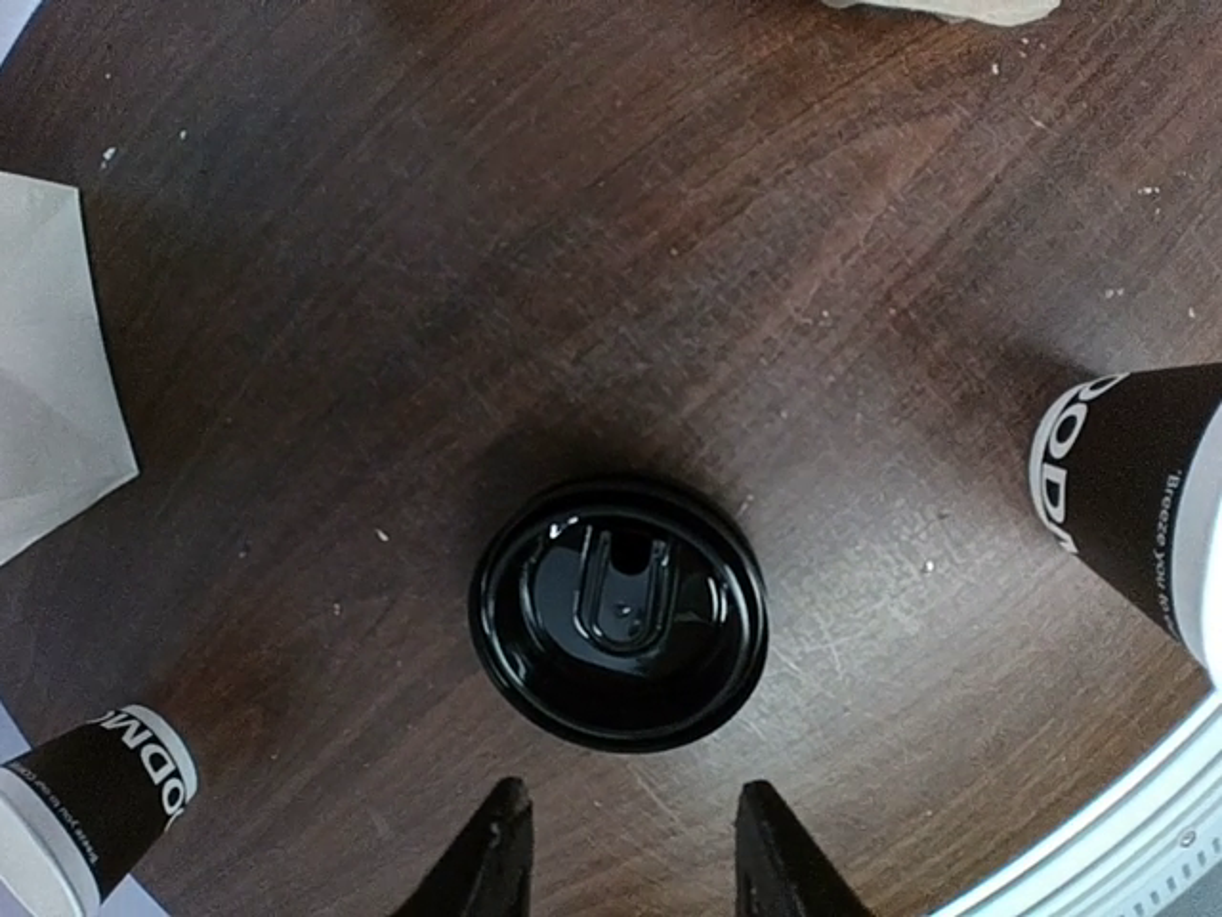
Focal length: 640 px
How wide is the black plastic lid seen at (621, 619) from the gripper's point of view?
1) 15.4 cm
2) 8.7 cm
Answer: 2
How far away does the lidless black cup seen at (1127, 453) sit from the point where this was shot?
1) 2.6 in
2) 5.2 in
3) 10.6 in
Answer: 2
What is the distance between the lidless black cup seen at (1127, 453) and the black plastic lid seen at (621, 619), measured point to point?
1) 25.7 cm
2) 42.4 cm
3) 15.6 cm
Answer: 3
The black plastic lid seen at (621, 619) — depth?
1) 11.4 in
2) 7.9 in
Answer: 2
